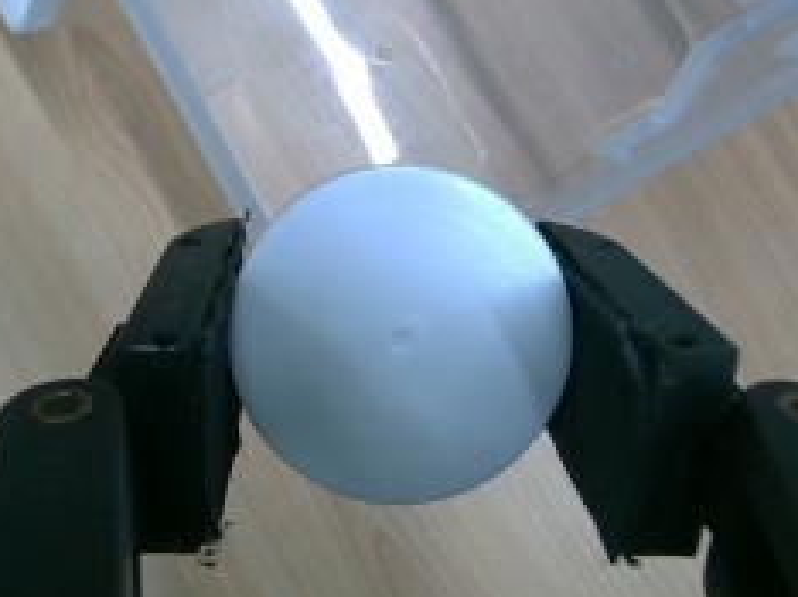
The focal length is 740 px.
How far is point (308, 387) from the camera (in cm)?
8.5
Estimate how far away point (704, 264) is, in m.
0.276
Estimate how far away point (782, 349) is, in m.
0.274
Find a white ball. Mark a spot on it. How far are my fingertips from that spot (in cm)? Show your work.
Where the fingertips would meet: at (381, 274), depth ≈ 11.2 cm
White ball: at (400, 305), depth ≈ 8.4 cm
Ahead = object depth − fingertip depth = 8.4 − 11.2 = -2.8 cm
Right of the fingertips ≈ 0.0 cm
Down from the fingertips ≈ 0.2 cm
Total distance = √(ahead² + right² + down²) = √((-2.8)² + 0.0² + 0.2²) = 2.8 cm
